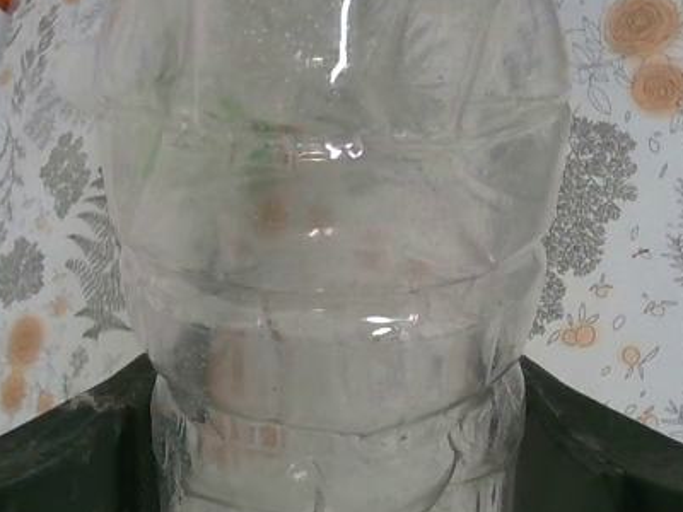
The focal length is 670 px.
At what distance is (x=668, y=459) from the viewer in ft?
0.259

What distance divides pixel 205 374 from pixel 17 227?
1.729ft

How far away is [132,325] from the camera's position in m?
0.480

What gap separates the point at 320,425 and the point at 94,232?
46.5cm

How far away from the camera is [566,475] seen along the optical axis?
0.088m

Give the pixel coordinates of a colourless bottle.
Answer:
(333, 277)

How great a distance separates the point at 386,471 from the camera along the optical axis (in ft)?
0.316

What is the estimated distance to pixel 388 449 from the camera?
96 mm

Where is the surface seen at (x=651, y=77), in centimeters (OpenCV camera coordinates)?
(17.0, -9.8, 36.8)

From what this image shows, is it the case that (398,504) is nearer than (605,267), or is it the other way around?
(398,504)

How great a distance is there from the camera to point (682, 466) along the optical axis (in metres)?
0.076

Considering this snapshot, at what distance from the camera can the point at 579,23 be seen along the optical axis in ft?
1.287

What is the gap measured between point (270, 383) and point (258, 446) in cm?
1.0

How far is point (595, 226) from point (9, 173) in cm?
48.3

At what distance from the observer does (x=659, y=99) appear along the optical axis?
1.191ft

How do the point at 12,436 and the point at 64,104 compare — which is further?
the point at 64,104

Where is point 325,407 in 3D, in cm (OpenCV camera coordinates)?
(-0.2, 2.1, 9.4)

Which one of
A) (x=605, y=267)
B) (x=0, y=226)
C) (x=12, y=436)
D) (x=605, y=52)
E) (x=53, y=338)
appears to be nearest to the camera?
(x=12, y=436)
